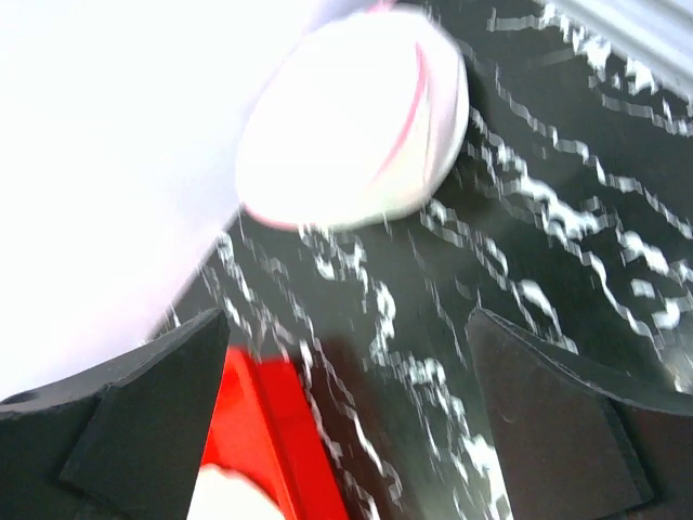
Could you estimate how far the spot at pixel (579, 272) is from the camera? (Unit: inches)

11.4

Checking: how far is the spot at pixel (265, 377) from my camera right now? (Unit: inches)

15.2

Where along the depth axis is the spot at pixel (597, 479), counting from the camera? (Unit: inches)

2.9

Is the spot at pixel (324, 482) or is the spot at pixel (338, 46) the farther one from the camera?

spot at pixel (324, 482)

